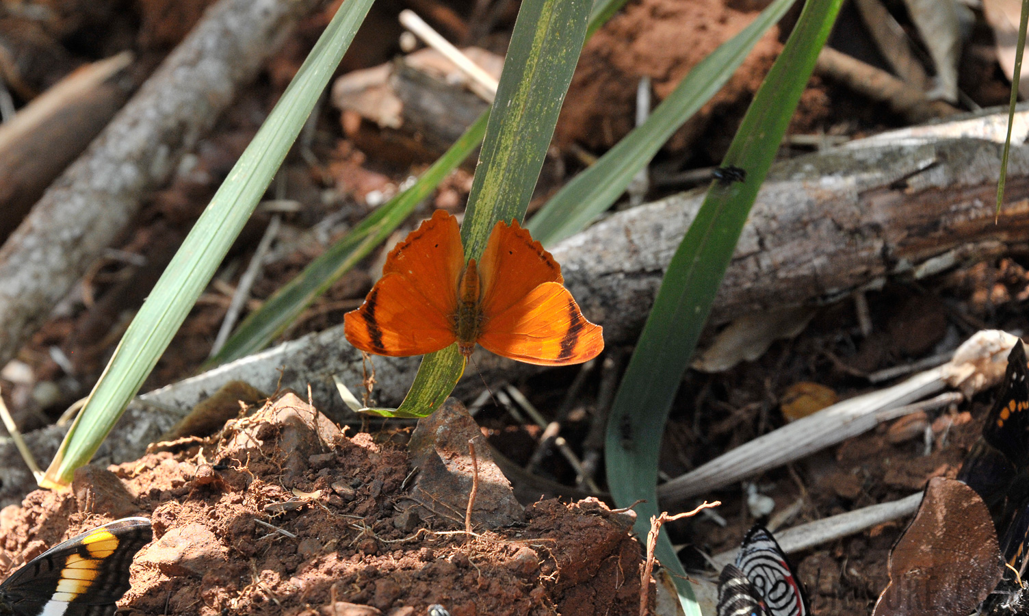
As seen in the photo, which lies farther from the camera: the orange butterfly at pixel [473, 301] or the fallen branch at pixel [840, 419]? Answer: fallen branch
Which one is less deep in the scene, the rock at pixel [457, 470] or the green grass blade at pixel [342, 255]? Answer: rock
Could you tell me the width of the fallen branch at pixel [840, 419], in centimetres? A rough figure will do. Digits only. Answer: 1
